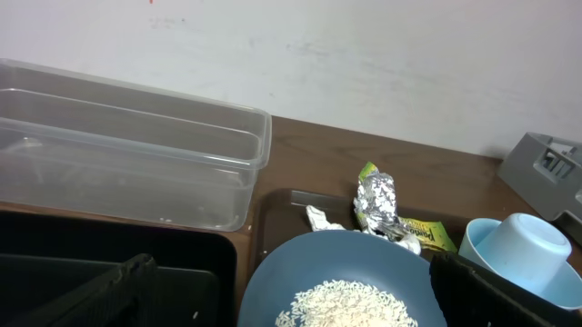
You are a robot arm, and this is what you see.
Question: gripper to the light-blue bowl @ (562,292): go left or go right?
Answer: Right

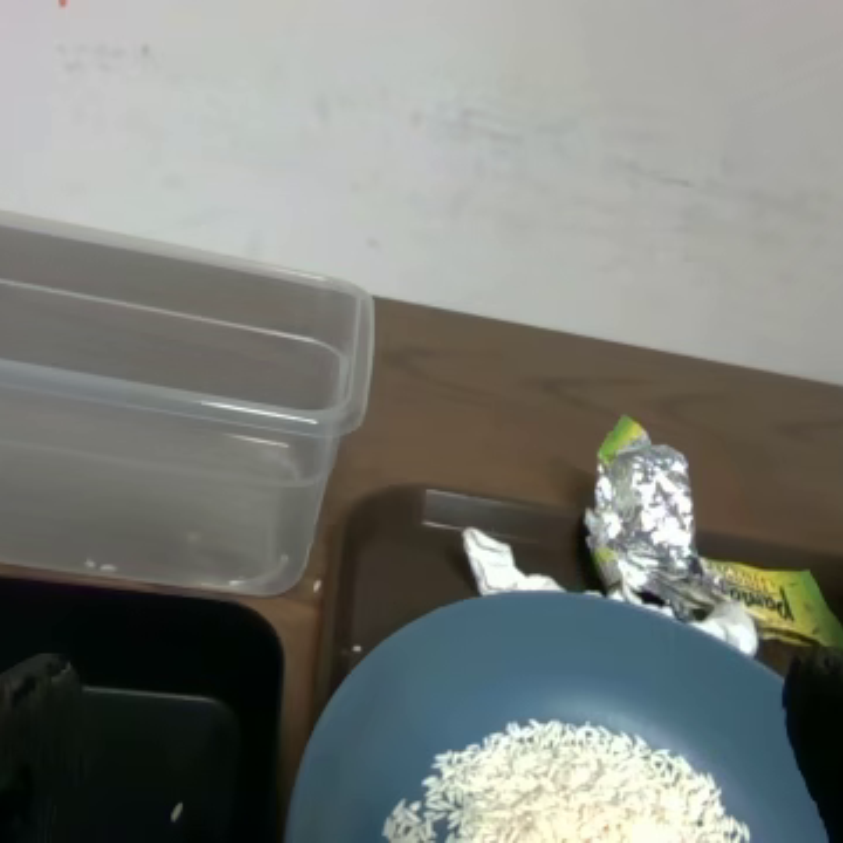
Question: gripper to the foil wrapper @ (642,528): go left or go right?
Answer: Right

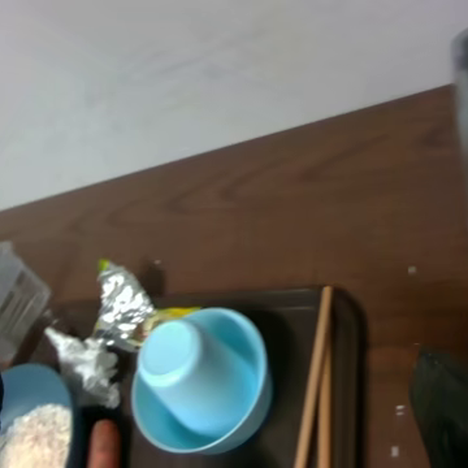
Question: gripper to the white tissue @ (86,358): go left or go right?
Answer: Left

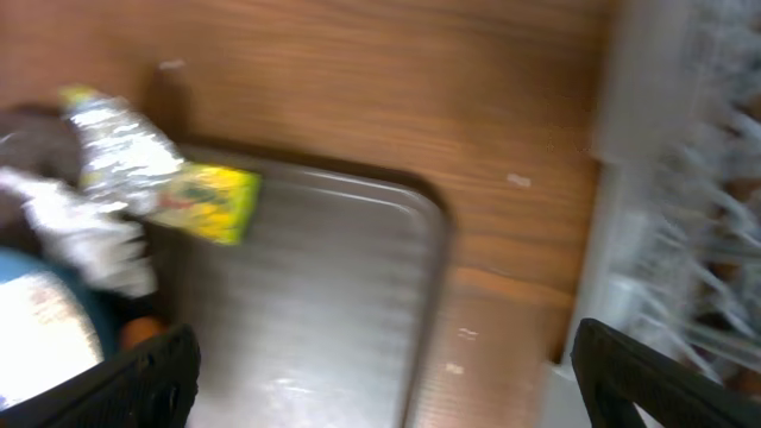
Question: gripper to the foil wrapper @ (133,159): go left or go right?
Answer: Left

